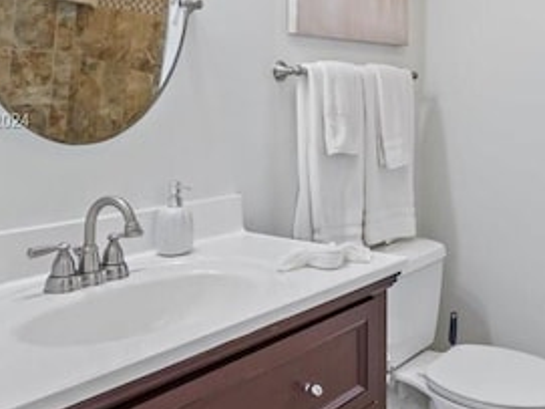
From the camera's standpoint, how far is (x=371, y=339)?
1322 mm

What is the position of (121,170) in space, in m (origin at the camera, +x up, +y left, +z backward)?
(0.08, 0.32, -1.51)

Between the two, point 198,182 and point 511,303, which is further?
point 511,303

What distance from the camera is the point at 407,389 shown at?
6.31 ft

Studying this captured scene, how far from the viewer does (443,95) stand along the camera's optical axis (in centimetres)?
227

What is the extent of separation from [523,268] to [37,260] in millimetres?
1509

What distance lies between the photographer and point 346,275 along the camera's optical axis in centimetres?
127

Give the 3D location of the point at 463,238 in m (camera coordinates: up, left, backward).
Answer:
(-0.13, -0.70, -2.28)

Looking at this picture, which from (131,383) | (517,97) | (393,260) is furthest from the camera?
(517,97)

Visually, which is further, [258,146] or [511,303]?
[511,303]

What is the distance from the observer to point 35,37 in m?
1.38

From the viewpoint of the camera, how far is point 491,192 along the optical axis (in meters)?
2.18

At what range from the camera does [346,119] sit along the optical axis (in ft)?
5.93

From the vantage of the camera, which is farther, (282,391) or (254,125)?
(254,125)

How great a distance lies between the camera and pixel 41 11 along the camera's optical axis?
1377 millimetres

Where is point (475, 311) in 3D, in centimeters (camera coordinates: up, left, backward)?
(-39, -74, -229)

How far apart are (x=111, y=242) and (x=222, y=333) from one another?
0.43 m

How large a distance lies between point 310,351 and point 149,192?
586 millimetres

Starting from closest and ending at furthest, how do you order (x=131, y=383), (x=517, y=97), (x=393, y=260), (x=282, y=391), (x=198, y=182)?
(x=131, y=383) → (x=282, y=391) → (x=393, y=260) → (x=198, y=182) → (x=517, y=97)

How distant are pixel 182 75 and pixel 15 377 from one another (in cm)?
87

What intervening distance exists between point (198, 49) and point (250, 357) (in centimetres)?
83

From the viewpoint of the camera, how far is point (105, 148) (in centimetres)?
149

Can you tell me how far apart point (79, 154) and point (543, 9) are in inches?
58.5
